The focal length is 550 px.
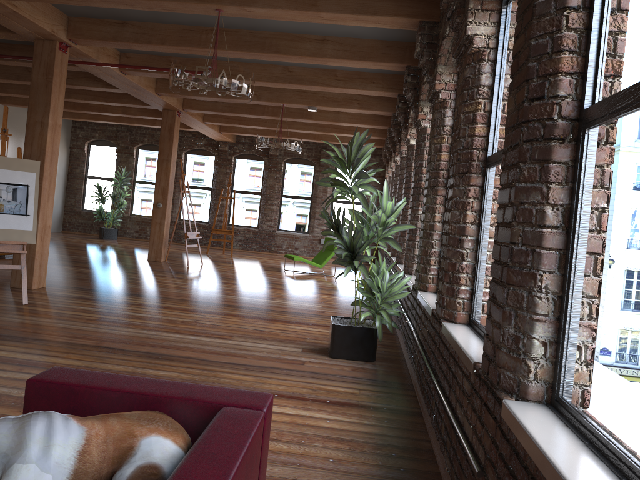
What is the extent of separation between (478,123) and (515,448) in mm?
2108

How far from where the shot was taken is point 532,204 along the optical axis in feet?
6.63

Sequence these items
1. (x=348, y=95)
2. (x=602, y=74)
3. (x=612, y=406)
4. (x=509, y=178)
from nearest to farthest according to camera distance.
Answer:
(x=612, y=406) → (x=602, y=74) → (x=509, y=178) → (x=348, y=95)

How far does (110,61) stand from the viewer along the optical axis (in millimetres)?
7989

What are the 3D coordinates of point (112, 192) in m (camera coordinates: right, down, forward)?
(-6.15, -0.66, 16.44)

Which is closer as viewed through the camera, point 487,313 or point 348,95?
point 487,313

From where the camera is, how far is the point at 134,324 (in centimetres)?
554

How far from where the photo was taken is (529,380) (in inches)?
77.1

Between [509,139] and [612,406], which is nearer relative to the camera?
[612,406]

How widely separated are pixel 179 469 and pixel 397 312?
12.6 feet

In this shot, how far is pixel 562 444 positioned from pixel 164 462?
3.76 ft

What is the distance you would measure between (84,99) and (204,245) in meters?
5.91

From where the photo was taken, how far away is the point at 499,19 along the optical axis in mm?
3408

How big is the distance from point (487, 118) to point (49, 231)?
19.1 feet

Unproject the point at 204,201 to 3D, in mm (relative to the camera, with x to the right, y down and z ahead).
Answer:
(-3379, -377, 16226)

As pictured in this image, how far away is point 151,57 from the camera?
8225 millimetres

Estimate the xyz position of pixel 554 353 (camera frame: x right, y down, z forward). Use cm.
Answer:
(82, 49, 195)

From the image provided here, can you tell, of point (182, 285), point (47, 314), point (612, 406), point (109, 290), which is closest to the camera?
point (612, 406)

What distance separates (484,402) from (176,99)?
9710mm

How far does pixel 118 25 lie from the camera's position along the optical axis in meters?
6.75

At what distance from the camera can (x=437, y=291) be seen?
3.73m

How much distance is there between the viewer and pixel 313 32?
21.3 ft

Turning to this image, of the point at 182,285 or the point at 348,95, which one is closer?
the point at 182,285
